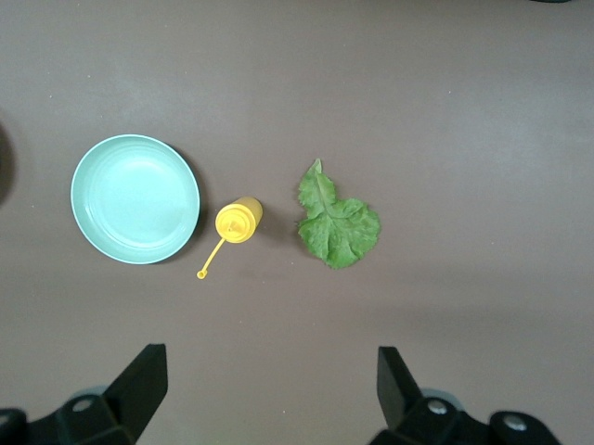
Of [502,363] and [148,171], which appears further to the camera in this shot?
[502,363]

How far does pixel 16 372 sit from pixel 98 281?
23.3 cm

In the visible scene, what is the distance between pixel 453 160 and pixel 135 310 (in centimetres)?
56.8

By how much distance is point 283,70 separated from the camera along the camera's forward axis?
53.3 cm

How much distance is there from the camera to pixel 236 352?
60.9cm

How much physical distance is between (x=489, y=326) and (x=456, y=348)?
6.5 cm

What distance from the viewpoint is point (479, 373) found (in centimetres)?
60.5

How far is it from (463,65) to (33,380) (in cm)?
88.0

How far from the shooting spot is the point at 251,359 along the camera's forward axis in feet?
2.00

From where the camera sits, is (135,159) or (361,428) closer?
(135,159)

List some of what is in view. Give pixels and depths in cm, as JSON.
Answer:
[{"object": "green lettuce leaf", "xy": [336, 225], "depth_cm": 55.9}, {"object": "mint-green plate", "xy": [135, 198], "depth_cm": 56.4}, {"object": "yellow squeeze bottle", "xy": [239, 220], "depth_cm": 41.9}]

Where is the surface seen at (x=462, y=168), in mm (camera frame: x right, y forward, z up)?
(251, 550, 86)

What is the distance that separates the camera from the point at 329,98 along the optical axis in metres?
0.54

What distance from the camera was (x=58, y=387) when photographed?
2.059 feet

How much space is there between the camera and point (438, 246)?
57.1 cm

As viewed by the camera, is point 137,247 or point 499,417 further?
point 137,247

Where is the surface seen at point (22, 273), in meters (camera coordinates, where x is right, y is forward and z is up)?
(-0.464, 0.596, -0.084)

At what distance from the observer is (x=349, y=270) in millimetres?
581
